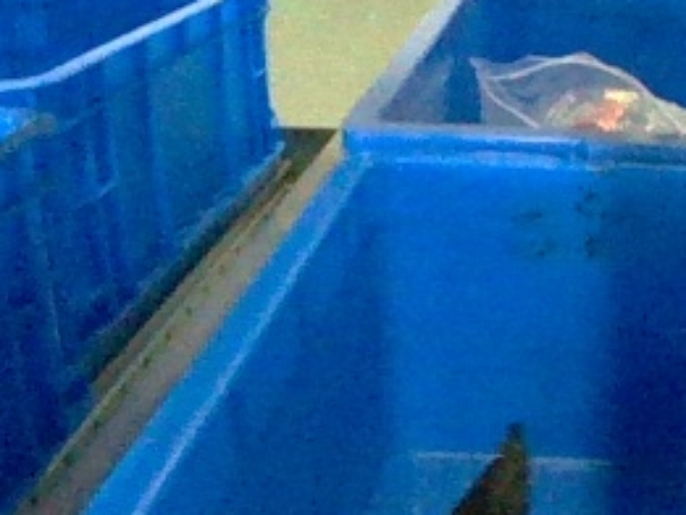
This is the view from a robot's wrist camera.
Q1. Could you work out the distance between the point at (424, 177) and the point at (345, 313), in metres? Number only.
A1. 0.077

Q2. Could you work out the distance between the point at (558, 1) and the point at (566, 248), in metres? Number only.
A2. 0.470

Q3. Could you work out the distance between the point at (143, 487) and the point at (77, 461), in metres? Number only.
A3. 0.303

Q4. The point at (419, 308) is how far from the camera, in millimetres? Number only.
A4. 497

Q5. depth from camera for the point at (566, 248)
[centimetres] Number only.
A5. 47.1

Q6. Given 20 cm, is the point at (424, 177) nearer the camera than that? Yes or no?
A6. no

